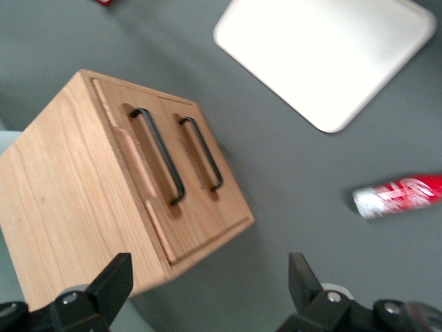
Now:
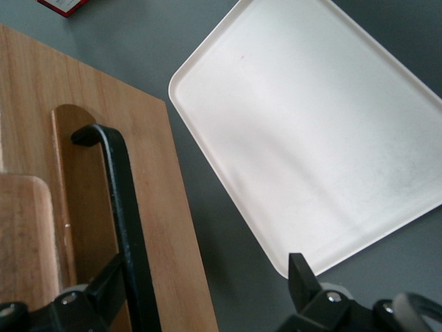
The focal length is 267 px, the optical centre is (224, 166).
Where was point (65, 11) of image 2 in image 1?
[105, 1]
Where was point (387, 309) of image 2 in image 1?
on the gripper
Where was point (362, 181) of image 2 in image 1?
[359, 65]
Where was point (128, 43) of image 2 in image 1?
[170, 14]
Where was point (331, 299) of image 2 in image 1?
on the gripper
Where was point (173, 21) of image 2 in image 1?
out of view
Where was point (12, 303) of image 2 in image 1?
on the gripper
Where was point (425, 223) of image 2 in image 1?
[399, 78]
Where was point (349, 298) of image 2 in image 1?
on the gripper
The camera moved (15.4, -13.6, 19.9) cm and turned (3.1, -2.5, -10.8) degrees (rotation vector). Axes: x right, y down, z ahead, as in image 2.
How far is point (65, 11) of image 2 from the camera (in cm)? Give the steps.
Match in image 1: (105, 1)
Lens distortion: small
With the camera's turn undone = (105, 1) rotated by (-3.1, 2.5, 10.8) degrees = (152, 5)
Parallax in x = 152 - 65 = 87 px
Pixels from centre = 152 - 224 = -72 px
Depth = (focal length * move right - pixels from centre * move ahead) / parallax = (267 * 15.4 - (-72) * 19.9) / 87 = (4111.8 - (-1432.8)) / 87 = 5544.6 / 87 = 63.7 cm
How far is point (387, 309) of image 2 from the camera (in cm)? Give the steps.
Match in image 1: it moves with the camera, so can't triangulate
Estimated depth: about 8.7 cm
